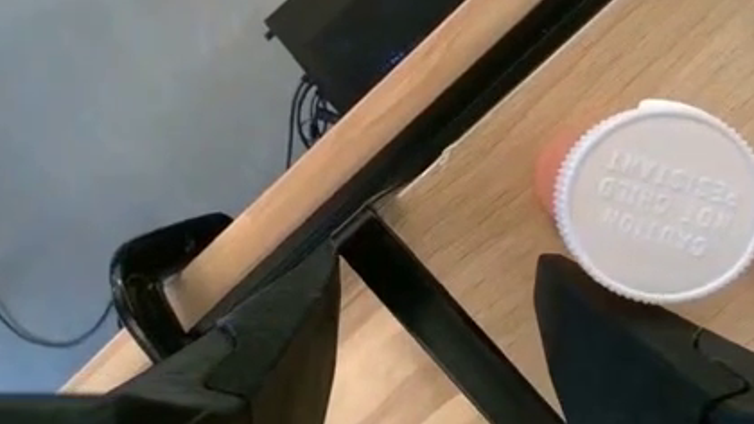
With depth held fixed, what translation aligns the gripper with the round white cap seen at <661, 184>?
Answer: 24 mm to the right, 29 mm up.
